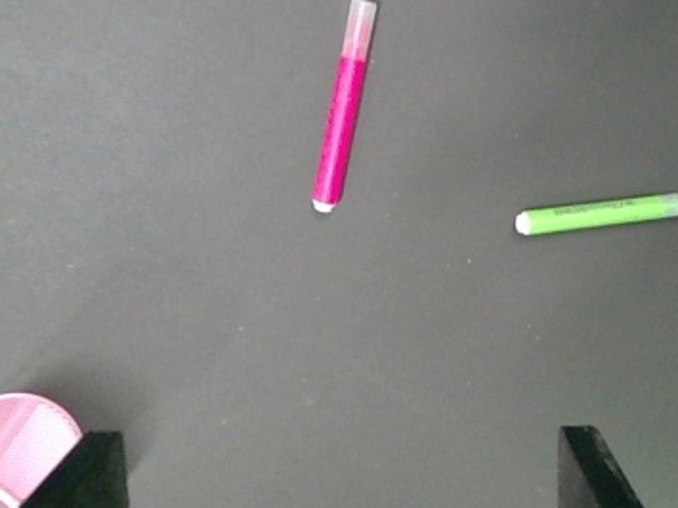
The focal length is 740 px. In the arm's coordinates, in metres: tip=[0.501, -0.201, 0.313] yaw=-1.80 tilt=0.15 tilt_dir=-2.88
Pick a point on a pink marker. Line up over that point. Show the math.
Pink marker: at (350, 75)
Where the gripper would land: (341, 189)
Offset right in the picture ≈ 0.008 m
Offset up in the picture ≈ 0.072 m
Picture right, in the arm's axes = (cos(yaw), sin(yaw)) = (cos(-1.80), sin(-1.80)) = (-0.227, -0.974)
Picture up, in the arm's axes = (-sin(yaw), cos(yaw)) = (0.974, -0.227)
Move = offset right × picture right + offset up × picture up = 0.008 × (-0.227, -0.974) + 0.072 × (0.974, -0.227) = (0.068, -0.024) m
Target = tip + move = (0.501, -0.201) + (0.068, -0.024) = (0.569, -0.225) m
Distance to move = √(0.068² + (-0.024)²) = 0.072 m
Already lined up (within 0.02 m)? 0.072 ≥ 0.02, so no
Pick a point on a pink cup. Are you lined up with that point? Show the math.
Pink cup: at (14, 436)
Where the gripper would land: (341, 189)
Offset right in the picture ≈ -0.207 m
Offset up in the picture ≈ -0.143 m
Picture right, in the arm's axes = (cos(yaw), sin(yaw)) = (cos(-1.80), sin(-1.80)) = (-0.227, -0.974)
Picture up, in the arm's axes = (-sin(yaw), cos(yaw)) = (0.974, -0.227)
Move = offset right × picture right + offset up × picture up = -0.207 × (-0.227, -0.974) + (-0.143) × (0.974, -0.227) = (-0.092, 0.234) m
Target = tip + move = (0.501, -0.201) + (-0.092, 0.234) = (0.409, 0.033) m
Distance to move = √((-0.092)² + 0.234²) = 0.251 m
Lined up (within 0.02 m)? 0.251 ≥ 0.02, so no
